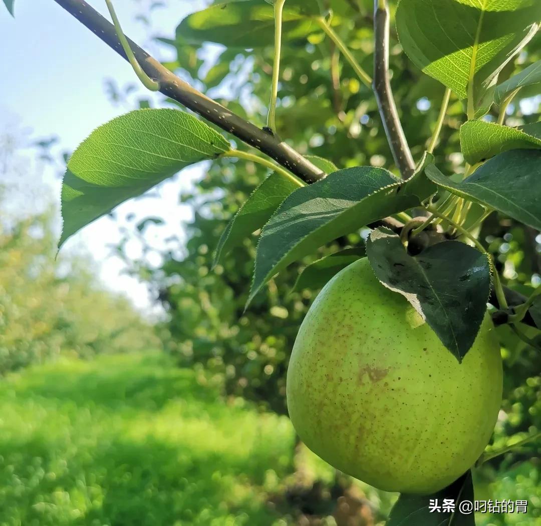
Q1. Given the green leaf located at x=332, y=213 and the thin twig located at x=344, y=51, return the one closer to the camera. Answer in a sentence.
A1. It's the green leaf.

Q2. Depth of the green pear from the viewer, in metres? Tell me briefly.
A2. About 0.266 metres.

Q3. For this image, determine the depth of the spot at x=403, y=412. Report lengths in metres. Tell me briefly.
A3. 0.268 metres from the camera.

